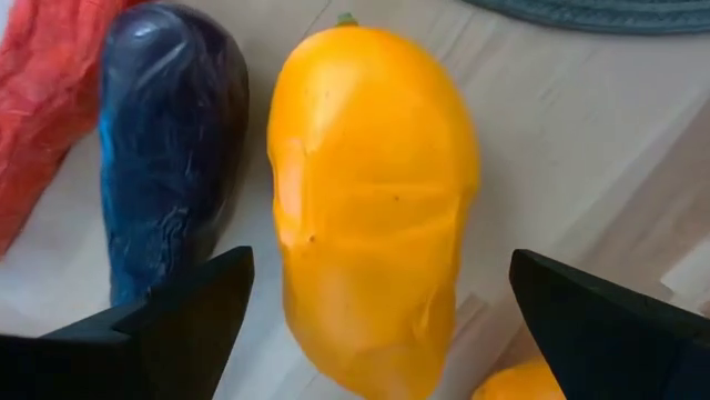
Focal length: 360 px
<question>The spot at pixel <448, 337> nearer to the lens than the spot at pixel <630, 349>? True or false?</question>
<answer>False</answer>
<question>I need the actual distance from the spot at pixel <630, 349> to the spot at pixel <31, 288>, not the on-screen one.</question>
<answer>My estimate is 8.2 in.</answer>
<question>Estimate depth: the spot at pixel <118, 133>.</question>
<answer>Roughly 3.8 in from the viewpoint.</answer>
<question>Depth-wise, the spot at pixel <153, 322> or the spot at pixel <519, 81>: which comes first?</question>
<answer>Pretty sure it's the spot at pixel <153, 322>.</answer>
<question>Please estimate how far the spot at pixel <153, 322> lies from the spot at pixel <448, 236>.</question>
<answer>2.6 in</answer>
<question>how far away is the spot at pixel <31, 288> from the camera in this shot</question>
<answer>It's 5.9 in away.</answer>
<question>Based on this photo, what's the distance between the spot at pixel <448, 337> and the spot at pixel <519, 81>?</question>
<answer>approx 3.4 in</answer>
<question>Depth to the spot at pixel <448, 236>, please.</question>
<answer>It's about 3.5 in away.</answer>
